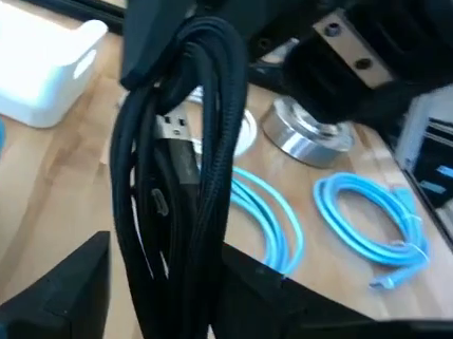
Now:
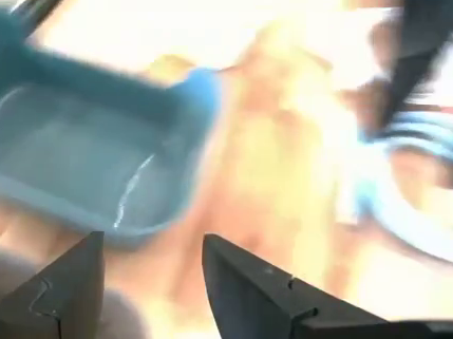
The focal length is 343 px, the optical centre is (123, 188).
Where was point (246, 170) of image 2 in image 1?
[57, 221]
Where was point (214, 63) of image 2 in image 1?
[33, 123]
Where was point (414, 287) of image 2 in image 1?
hidden
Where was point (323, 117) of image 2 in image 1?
hidden
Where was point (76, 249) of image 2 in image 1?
on the gripper
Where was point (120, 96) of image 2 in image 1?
out of view
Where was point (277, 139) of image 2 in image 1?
[90, 191]
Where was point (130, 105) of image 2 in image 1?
out of view
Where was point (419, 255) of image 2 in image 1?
hidden
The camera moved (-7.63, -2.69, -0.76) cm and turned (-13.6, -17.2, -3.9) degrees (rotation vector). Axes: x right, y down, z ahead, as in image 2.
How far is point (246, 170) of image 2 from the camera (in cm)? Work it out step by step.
Match in image 1: (57, 221)
Lens distortion: small
Corrected for the turn = (57, 221) rotated by (13.6, 17.2, 3.9) degrees = (162, 138)
Shift in x = 162 - 246 = -84 px
Pixels from centre = 162 - 123 = 39 px
Depth = (focal length × move right - pixels from centre × move ahead) / shift = (343 × (-7.63) - 39 × (-0.76)) / (-84) = (-2617.09 - (-29.64)) / (-84) = -2587.45 / (-84) = 30.8 cm
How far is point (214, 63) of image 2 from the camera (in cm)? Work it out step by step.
Match in image 1: (33, 123)
Lens distortion: small
Corrected for the turn = (33, 123) rotated by (13.6, 17.2, 3.9) degrees = (143, 33)
Shift in x = 143 - 214 = -71 px
Pixels from centre = 143 - 123 = 20 px
Depth = (focal length × move right - pixels from centre × move ahead) / shift = (343 × (-7.63) - 20 × (-0.76)) / (-71) = (-2617.09 - (-15.2)) / (-71) = -2601.89 / (-71) = 36.6 cm
